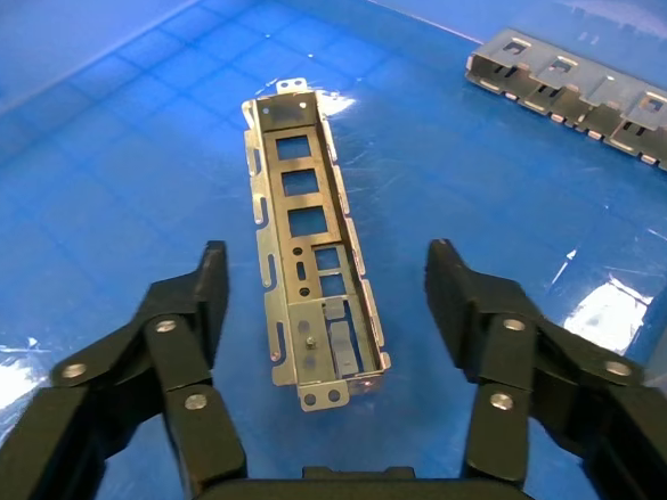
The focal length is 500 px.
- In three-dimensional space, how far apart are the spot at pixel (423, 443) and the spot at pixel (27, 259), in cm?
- ~17.0cm
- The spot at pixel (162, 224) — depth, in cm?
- ~20.6cm
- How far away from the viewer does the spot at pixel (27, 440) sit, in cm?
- ~8.2cm
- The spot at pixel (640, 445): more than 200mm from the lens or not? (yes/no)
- no
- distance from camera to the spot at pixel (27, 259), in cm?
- ~19.6cm
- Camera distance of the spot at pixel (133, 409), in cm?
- ~10.9cm
